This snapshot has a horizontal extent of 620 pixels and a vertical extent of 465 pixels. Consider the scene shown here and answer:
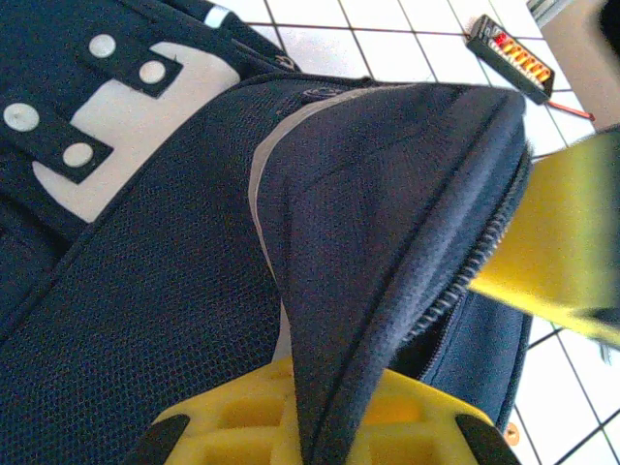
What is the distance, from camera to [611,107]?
609mm

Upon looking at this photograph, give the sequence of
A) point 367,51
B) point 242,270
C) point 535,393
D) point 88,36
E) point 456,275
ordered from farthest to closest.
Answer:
point 367,51, point 535,393, point 88,36, point 242,270, point 456,275

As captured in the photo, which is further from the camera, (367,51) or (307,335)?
(367,51)

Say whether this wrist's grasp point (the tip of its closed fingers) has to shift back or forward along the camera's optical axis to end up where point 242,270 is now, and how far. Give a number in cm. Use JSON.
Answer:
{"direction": "forward", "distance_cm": 5.3}

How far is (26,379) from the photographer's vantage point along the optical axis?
0.139m

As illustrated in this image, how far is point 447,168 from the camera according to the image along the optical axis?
6.7cm

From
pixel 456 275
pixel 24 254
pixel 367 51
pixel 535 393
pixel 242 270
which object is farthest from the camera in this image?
pixel 367 51

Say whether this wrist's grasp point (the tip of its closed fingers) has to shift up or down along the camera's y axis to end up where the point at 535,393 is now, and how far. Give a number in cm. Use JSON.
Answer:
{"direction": "down", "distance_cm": 12.2}

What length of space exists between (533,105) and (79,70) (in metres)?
0.572

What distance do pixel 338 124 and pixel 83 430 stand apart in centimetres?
13.6

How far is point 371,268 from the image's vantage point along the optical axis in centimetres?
6.6

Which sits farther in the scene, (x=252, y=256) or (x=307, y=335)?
(x=252, y=256)

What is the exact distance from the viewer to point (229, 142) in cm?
16.7

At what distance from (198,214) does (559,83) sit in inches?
26.04

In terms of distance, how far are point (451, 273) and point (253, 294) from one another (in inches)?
3.63

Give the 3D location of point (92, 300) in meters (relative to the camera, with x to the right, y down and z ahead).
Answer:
(-0.086, 0.026, 0.151)

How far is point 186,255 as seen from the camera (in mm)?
155

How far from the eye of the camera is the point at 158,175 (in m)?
0.173

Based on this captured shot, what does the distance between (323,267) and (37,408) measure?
5.04 inches

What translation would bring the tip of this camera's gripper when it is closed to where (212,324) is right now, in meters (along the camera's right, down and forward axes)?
(-0.036, -0.002, 0.044)

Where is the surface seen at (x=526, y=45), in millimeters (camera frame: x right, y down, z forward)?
(345, -300, 599)

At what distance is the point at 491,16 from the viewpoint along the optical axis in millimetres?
586

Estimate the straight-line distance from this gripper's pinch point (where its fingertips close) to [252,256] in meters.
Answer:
0.064

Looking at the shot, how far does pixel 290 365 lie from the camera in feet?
0.273

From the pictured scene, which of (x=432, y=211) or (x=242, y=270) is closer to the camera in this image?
(x=432, y=211)

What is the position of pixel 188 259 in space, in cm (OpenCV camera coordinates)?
(-4.8, 1.0, 15.4)

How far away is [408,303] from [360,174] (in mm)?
34
